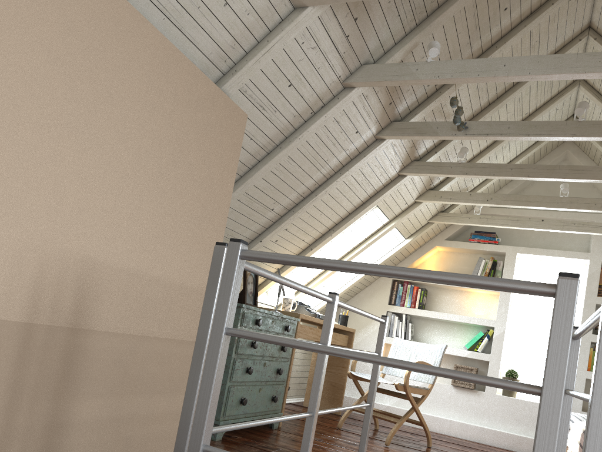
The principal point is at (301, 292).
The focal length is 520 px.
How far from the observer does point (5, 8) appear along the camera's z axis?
124 centimetres

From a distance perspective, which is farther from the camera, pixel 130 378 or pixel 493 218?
pixel 493 218

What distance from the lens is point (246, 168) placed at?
266cm

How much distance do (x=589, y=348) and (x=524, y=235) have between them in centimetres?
121

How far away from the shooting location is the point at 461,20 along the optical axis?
2563 mm

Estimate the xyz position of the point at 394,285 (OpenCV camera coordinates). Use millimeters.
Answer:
(950, -83, 5269)

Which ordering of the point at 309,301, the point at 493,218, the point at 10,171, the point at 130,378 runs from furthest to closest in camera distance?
the point at 309,301 > the point at 493,218 > the point at 130,378 > the point at 10,171

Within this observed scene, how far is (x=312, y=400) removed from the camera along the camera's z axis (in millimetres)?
1875

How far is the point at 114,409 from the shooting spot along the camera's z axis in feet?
5.72

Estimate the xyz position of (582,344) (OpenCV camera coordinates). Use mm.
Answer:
(2455, 446, 4503)

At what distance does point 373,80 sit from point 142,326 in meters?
1.55

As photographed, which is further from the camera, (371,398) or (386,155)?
(386,155)

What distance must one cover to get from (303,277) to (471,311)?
1827 mm

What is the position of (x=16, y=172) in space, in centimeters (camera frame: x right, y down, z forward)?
(-72, -31, 131)

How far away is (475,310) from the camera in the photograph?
509cm

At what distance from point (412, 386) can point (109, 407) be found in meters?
2.53

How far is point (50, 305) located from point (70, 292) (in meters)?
0.08

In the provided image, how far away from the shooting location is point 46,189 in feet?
4.59

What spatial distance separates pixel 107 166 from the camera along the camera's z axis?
158cm

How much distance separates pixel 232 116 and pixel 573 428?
8.37 ft

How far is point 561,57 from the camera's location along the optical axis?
6.90 feet

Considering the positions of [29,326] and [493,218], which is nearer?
[29,326]

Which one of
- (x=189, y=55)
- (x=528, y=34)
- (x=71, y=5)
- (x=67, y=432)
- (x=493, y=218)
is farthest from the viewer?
(x=493, y=218)
